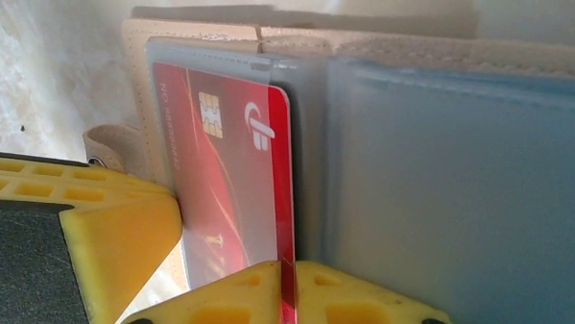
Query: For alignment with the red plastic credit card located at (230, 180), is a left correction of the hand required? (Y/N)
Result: Y
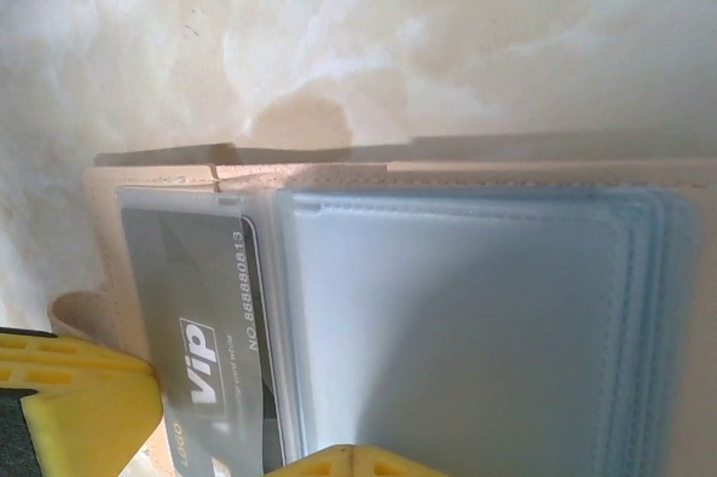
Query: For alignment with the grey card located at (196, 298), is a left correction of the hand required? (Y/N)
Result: Y
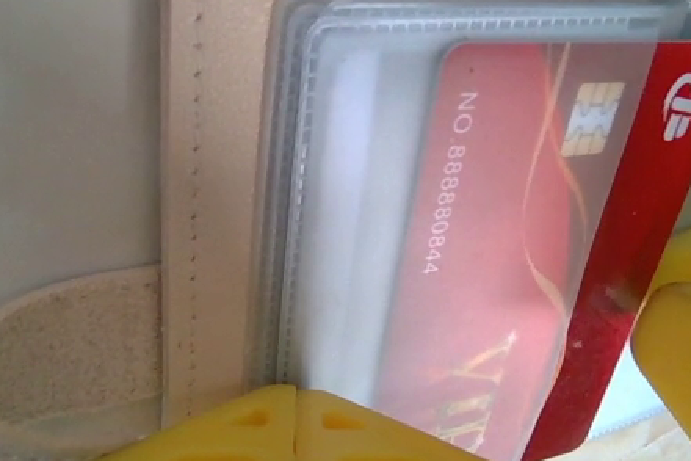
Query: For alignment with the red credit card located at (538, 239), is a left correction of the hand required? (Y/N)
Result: N
